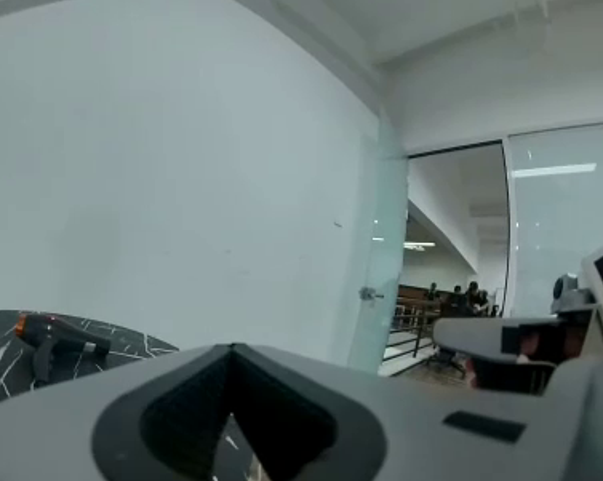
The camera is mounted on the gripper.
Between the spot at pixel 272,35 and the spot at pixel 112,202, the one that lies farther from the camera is the spot at pixel 272,35.
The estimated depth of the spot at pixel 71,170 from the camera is 0.56m.
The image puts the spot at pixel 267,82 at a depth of 1.19m.
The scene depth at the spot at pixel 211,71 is 0.95m.
